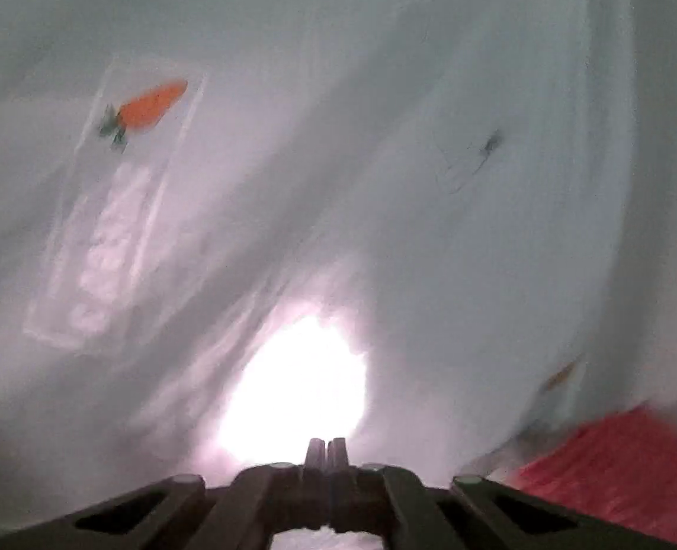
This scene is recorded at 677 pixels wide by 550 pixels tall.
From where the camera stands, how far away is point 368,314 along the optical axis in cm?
36.5

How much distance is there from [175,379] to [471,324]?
0.884 ft

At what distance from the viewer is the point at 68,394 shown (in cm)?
28.0

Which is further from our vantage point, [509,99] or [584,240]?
[584,240]

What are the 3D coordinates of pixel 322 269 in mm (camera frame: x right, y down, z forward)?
(-12, -4, 342)

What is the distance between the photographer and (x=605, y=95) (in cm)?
42.7

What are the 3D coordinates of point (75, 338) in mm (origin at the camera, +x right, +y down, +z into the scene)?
(-189, 40, 277)

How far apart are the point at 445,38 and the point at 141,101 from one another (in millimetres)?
253

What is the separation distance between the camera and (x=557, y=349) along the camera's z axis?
45.9 centimetres

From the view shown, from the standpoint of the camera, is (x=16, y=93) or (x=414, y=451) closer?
(x=16, y=93)

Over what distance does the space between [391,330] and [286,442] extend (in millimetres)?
135

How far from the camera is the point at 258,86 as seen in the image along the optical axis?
29.8 centimetres

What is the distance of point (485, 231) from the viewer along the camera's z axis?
1.293ft

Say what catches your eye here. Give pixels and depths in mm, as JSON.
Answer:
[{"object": "white sheet", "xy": [410, 164], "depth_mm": 353}, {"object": "red striped garment", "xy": [629, 472], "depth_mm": 310}]

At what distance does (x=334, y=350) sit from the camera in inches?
14.21

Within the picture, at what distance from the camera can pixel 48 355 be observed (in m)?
0.270

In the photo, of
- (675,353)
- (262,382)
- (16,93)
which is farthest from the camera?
(675,353)

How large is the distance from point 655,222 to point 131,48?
0.556 metres
